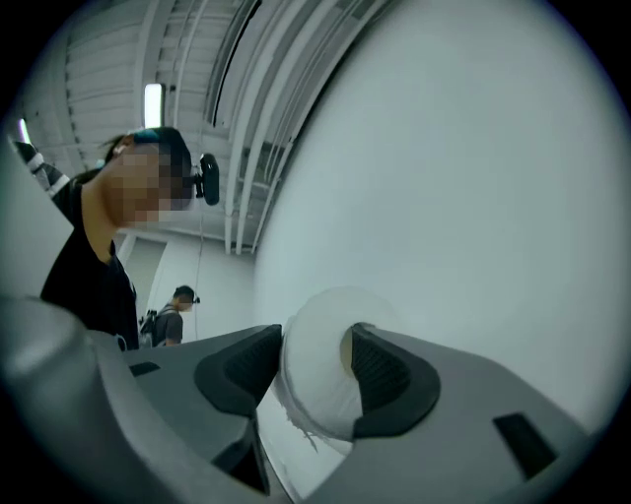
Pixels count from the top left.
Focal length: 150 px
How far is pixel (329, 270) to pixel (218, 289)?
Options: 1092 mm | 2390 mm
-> 2390 mm
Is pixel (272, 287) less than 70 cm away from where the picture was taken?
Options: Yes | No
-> No
